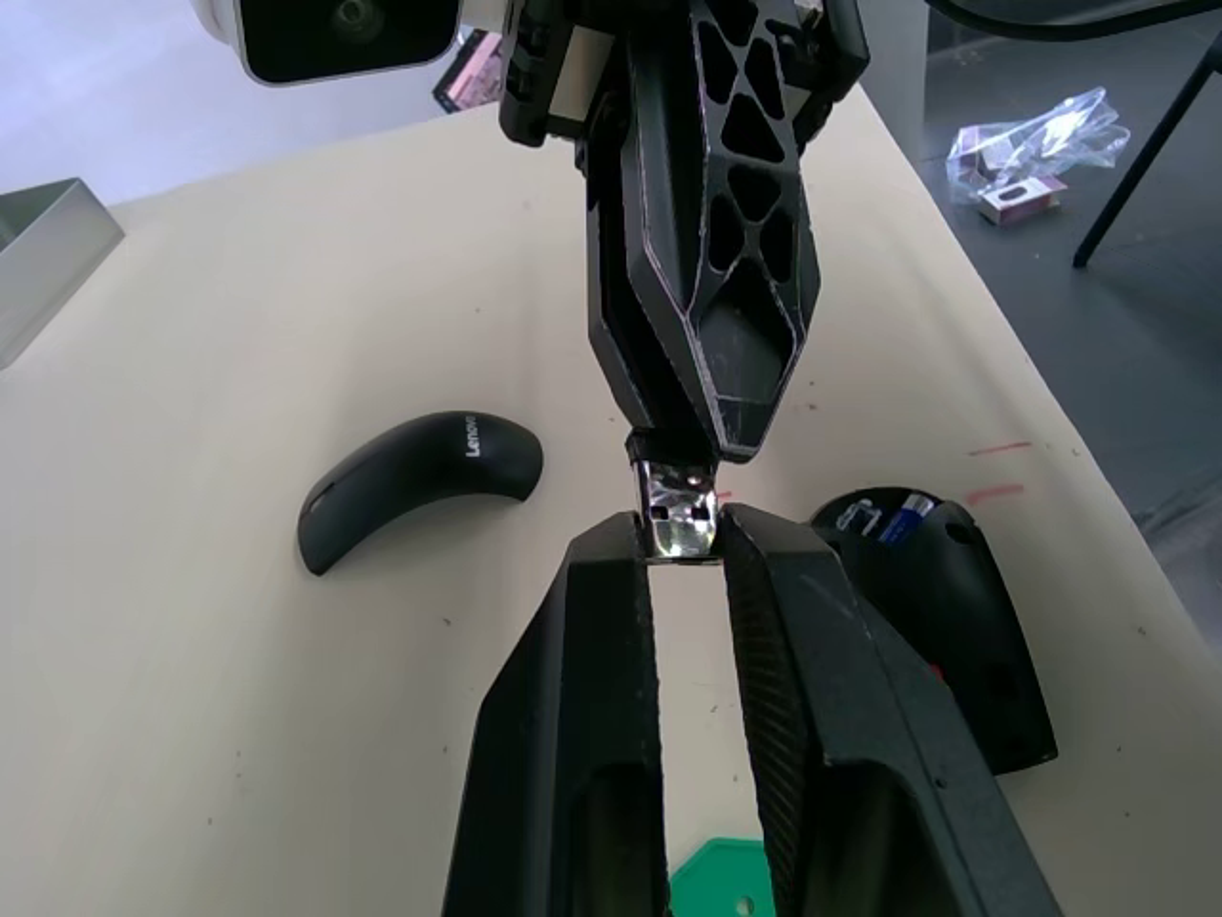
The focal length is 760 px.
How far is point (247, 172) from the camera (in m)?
0.655
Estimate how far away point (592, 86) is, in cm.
13.0
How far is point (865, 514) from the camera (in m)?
0.249
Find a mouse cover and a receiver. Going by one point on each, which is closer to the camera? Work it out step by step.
Mouse cover: pixel (422, 488), depth: about 30.6 cm
Receiver: pixel (678, 522), depth: about 9.7 cm
Comparison: 9.7 < 30.6
Answer: receiver
